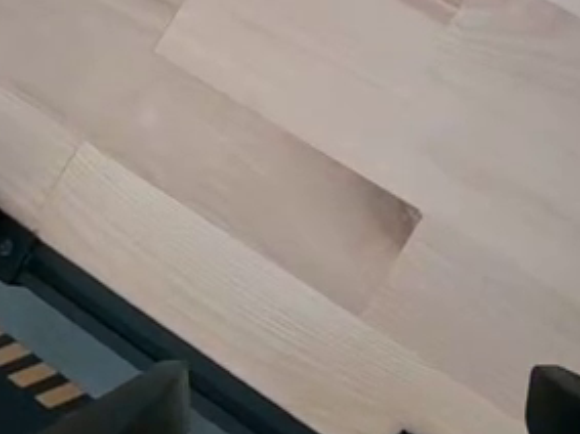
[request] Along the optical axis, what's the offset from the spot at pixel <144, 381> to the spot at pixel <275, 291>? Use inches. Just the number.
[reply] 6.5
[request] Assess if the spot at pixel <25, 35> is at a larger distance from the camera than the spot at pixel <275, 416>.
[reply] Yep
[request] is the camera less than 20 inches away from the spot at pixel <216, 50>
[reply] Yep
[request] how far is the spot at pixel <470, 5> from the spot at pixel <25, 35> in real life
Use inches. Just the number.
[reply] 7.4
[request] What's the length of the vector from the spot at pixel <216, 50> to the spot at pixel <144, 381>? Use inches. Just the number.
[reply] 8.2
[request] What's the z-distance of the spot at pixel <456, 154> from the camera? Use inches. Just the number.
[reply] 10.0
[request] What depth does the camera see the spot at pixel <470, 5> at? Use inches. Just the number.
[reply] 10.4
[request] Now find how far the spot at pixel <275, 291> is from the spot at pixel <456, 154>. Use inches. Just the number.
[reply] 3.4
